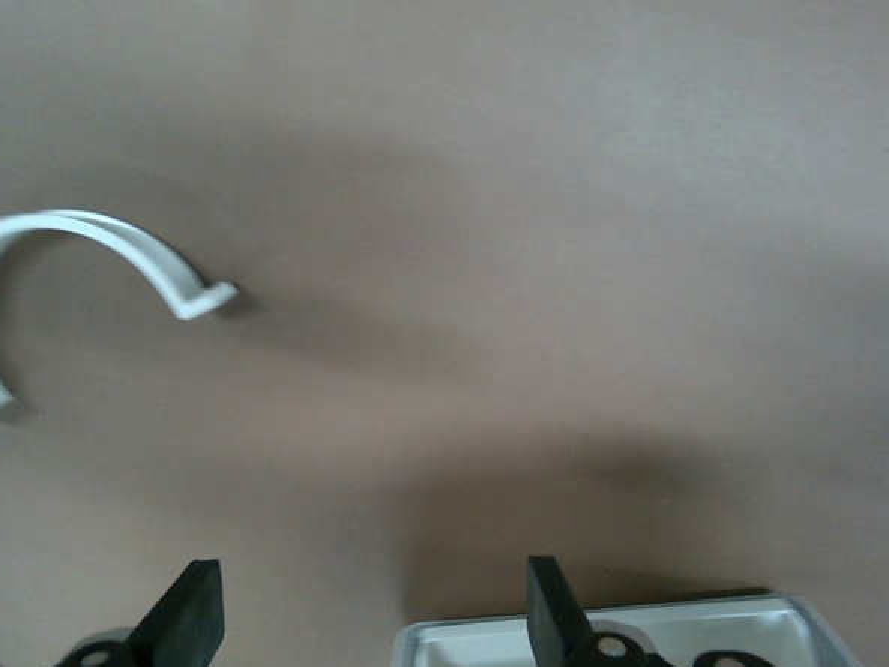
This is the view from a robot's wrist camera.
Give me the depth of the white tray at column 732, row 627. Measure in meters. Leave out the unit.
0.383
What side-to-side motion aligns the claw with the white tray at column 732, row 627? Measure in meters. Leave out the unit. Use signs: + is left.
-0.222
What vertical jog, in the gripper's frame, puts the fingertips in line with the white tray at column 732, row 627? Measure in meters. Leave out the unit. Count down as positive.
0.137
